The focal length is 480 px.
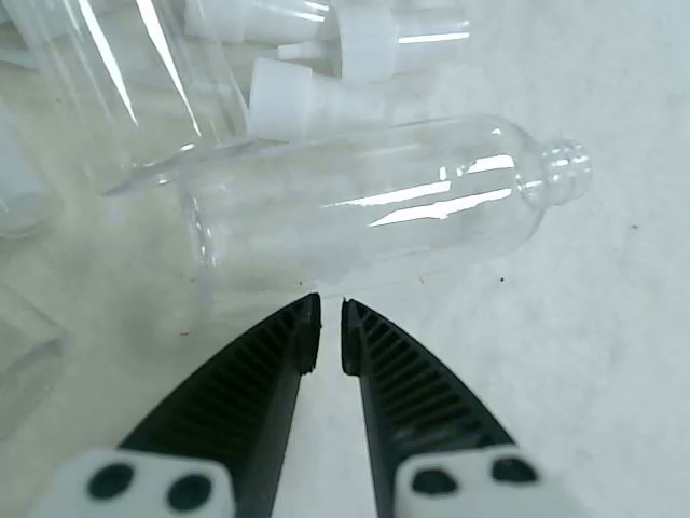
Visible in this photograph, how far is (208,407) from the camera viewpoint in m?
0.096

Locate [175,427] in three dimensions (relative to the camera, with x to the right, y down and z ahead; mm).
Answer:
(-33, 31, 90)

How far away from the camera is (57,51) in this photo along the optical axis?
15.7cm

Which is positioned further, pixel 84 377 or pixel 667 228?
pixel 667 228

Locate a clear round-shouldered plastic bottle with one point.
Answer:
(377,200)

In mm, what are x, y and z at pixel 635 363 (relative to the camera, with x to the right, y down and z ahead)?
(106, 39, 185)

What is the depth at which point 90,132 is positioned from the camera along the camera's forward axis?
0.157 meters

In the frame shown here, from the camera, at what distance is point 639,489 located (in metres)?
0.178

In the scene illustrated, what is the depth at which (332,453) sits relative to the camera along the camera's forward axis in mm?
156

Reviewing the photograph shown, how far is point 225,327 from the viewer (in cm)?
15.8

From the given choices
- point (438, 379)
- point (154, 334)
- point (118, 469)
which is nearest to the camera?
point (118, 469)

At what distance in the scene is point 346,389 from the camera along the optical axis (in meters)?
0.163

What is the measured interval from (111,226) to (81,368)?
45 millimetres

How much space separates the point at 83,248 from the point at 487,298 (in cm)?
13.8

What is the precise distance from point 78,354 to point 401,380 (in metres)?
0.103

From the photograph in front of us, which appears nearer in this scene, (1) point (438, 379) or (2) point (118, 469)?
(2) point (118, 469)

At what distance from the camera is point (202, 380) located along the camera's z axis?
10.3 centimetres

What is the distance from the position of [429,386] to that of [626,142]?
15.3 centimetres
